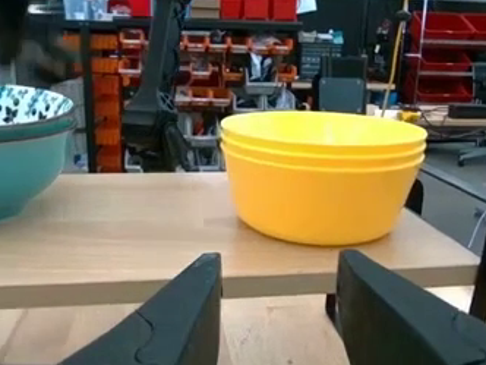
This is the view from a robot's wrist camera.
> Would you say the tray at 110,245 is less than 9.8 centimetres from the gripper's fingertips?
No.
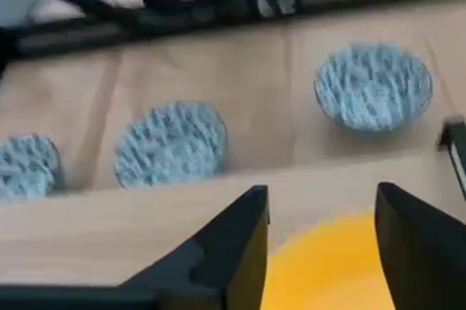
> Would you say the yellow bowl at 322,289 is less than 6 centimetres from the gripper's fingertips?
No.
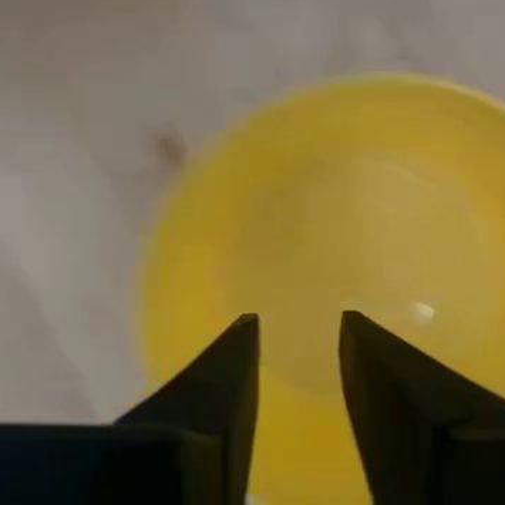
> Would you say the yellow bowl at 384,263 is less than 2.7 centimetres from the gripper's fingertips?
No.
